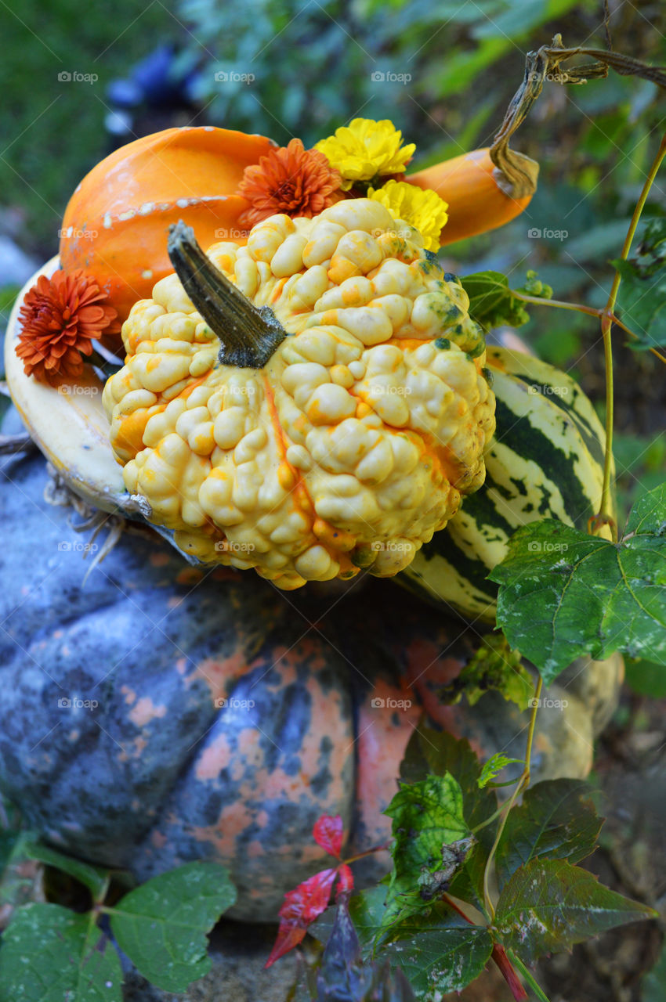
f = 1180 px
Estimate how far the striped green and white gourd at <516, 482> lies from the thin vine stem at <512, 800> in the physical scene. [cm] 10 centimeters or so.
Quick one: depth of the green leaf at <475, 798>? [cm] Estimated at 37 centimeters.
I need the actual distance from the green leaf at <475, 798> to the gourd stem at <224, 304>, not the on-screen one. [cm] That's roughly 17 centimeters.
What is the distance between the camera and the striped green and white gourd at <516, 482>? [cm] Approximately 39 centimeters.
